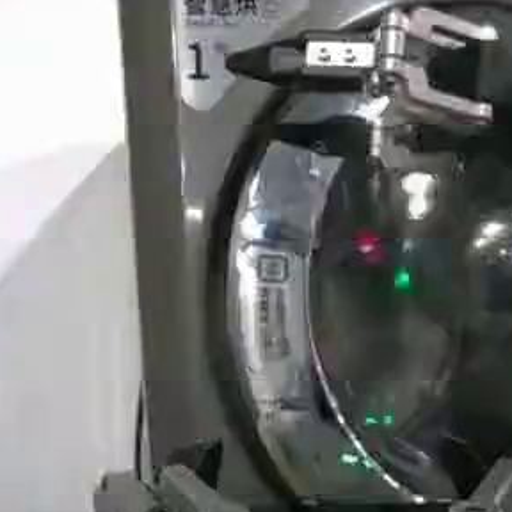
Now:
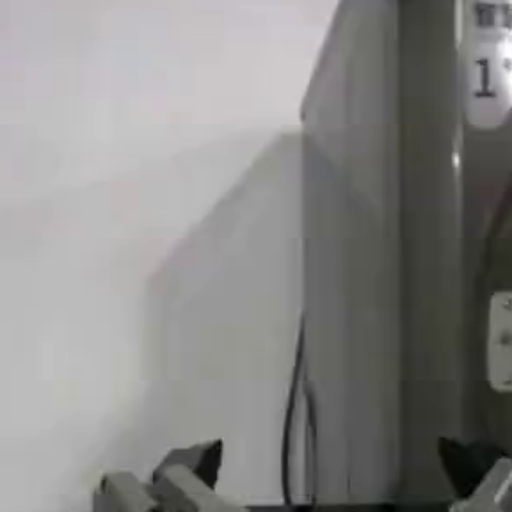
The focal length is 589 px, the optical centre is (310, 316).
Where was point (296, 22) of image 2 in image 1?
hidden
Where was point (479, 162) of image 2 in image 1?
[200, 146]
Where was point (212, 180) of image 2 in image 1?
[46, 191]
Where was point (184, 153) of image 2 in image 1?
[13, 165]
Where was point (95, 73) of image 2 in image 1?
out of view
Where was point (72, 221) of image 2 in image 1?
out of view
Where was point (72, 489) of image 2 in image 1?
out of view
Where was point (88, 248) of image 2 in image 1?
out of view
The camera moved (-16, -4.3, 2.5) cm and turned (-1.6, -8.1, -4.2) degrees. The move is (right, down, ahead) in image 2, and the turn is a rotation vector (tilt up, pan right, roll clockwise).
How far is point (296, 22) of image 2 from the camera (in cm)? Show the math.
Match in image 1: hidden, so can't triangulate
Depth ≈ 146.5 cm
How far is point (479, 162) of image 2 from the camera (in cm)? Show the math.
Match in image 1: (200, 146)
Lens distortion: small
Corrected for the turn = (200, 146) rotated by (1.6, 8.1, 4.2) degrees = (297, 126)
Shift in x = 297 − 479 = -182 px
Pixels from centre = 297 − 310 = -13 px
Depth = (focal length × move right − pixels from centre × move ahead) / shift = (589 × (-16) − (-13) × 2.5) / (-182) = (-9424 − (-32.5)) / (-182) = -9391.5 / (-182) = 51.6 cm
